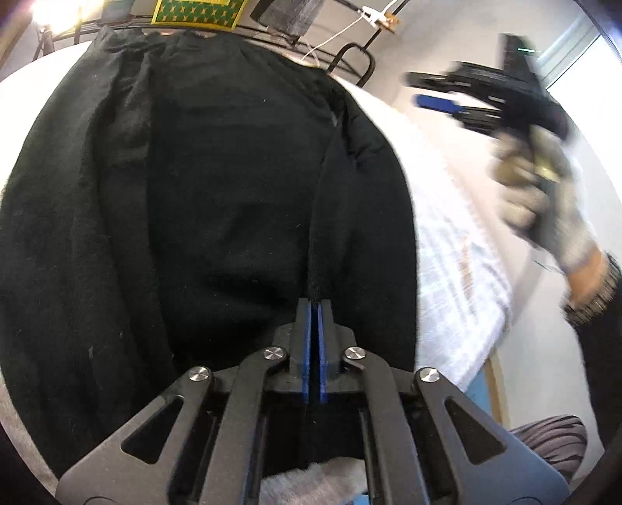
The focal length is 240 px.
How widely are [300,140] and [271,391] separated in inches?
8.95

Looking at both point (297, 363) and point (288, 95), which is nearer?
point (297, 363)

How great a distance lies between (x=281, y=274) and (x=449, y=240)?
0.264 metres

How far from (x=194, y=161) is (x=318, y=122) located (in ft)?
0.552

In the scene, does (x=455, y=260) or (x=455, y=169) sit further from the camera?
(x=455, y=169)

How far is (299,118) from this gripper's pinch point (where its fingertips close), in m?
0.225

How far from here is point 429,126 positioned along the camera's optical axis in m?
1.161

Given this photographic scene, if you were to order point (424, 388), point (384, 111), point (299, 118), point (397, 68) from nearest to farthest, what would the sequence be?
point (424, 388), point (299, 118), point (384, 111), point (397, 68)

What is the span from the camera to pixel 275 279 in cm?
14.6

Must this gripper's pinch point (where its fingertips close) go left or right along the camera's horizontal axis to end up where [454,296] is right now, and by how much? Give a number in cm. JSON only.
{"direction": "right", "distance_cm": 16.5}

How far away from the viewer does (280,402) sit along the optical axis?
0.219 feet

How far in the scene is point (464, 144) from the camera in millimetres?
994

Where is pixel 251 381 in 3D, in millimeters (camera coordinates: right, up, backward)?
(-18, -41, -65)

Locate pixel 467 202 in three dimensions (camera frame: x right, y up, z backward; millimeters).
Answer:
(373, 111, -473)

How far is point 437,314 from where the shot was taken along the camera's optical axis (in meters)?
0.207

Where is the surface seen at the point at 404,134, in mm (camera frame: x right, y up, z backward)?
(211, 256, -464)

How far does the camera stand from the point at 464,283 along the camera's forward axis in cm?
26.3

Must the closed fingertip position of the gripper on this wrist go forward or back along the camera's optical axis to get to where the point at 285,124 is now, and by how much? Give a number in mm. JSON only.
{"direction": "forward", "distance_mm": 106}

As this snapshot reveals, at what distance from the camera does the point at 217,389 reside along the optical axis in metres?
0.064

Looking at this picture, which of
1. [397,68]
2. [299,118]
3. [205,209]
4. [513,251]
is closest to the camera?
[205,209]

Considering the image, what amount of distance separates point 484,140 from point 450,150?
217 millimetres

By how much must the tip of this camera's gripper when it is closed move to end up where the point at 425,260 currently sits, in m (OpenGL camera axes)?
(0.123, 0.022, -0.107)

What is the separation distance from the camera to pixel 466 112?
174mm

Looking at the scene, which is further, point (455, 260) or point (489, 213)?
point (489, 213)

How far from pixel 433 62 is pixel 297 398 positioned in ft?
5.723

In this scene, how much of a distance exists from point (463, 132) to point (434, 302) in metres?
1.246

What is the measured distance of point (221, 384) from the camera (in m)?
0.066
